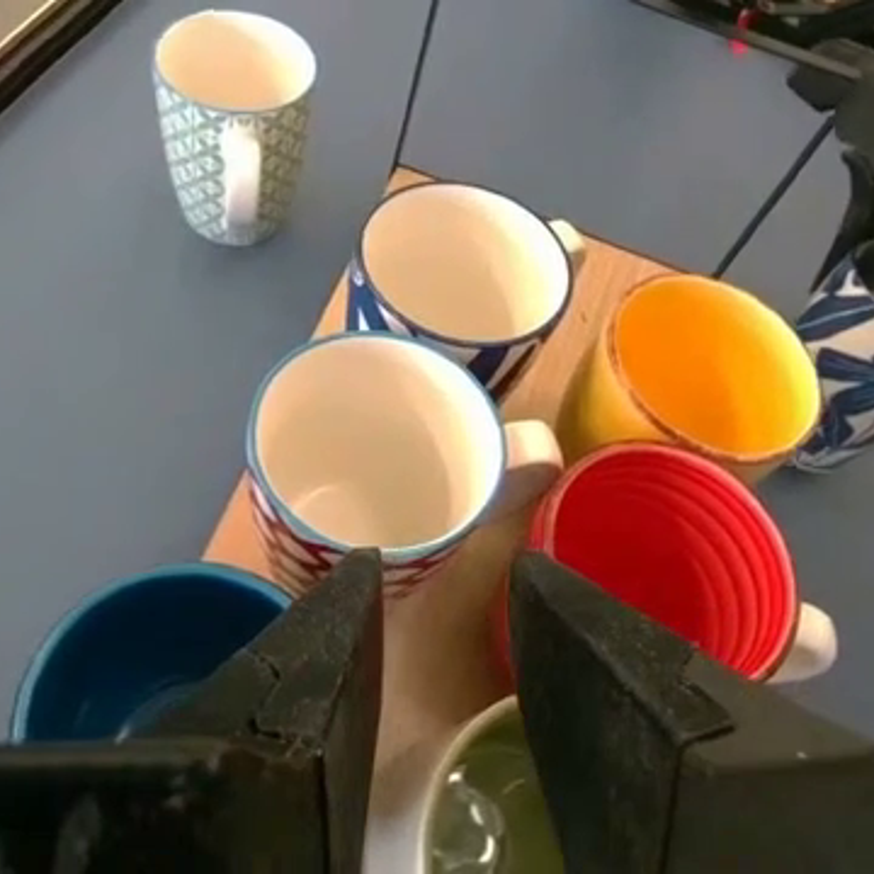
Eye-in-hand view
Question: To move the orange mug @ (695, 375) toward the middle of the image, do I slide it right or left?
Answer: Left

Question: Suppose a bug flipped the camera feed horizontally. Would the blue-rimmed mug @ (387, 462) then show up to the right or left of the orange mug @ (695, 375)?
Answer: Right

